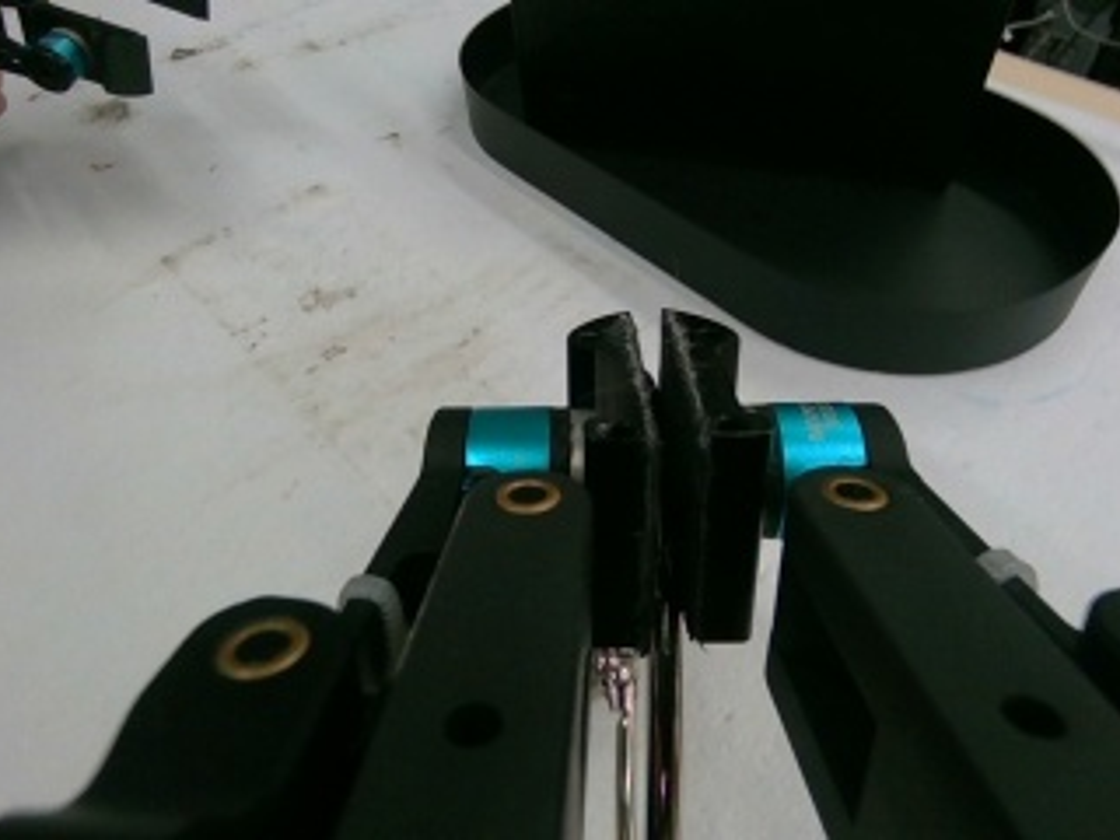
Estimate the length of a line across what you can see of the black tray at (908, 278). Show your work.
Actual size ≈ 24.6 cm
Edges: (487, 153), (1097, 259)
Size in the image = sqrt((1097 - 487)^2 + (259 - 153)^2) = 619 px
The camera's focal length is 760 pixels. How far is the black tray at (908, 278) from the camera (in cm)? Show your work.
Depth = focal length * actual size / size in the image = 760 * 24.6 / 619 = 30.2 cm
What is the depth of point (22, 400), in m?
0.260
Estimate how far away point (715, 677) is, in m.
0.191
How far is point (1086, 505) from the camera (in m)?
0.219
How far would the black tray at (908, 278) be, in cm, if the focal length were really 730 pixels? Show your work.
Depth = focal length * actual size / size in the image = 730 * 24.6 / 619 = 29.0 cm
